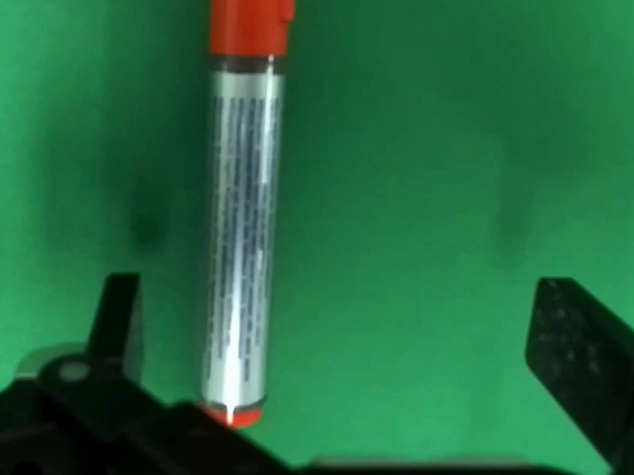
distance between the point at (5, 51) and the point at (551, 176) (inches): 5.8
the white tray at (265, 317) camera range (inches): can't see any white tray
3D distance between the point at (287, 197) and the marker at (246, 184) (inches): 0.8
measured depth of the point at (22, 185) (inches): 6.7
